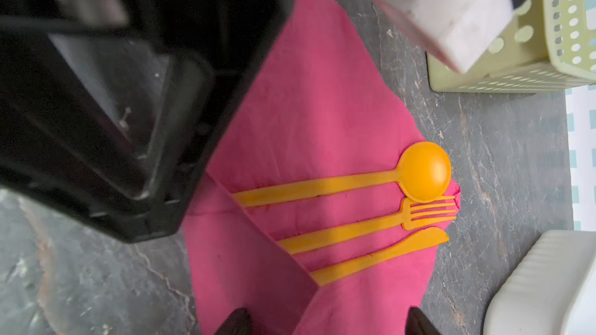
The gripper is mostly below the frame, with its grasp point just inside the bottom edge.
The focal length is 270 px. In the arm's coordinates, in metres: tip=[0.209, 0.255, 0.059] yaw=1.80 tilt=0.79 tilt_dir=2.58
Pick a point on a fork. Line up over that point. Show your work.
Fork: at (415, 215)
Going straight down, the gripper lands at: (267, 287)
Gap right in the image ~ 0.112 m
Gap up in the image ~ 0.028 m
Image right, in the arm's axes = (cos(yaw), sin(yaw)) = (cos(1.80), sin(1.80)) = (-0.227, 0.974)
Image up, in the arm's axes = (-sin(yaw), cos(yaw)) = (-0.974, -0.227)
Move = gap right * image right + gap up * image up = 0.112 * (-0.227, 0.974) + 0.028 * (-0.974, -0.227) = (-0.053, 0.103) m
Target = tip + move = (0.209, 0.255) + (-0.053, 0.103) = (0.156, 0.358) m
Length of the move = sqrt((-0.053)**2 + 0.103**2) = 0.116 m
Lined up to begin with (within 0.02 m)? 0.116 >= 0.02, so no
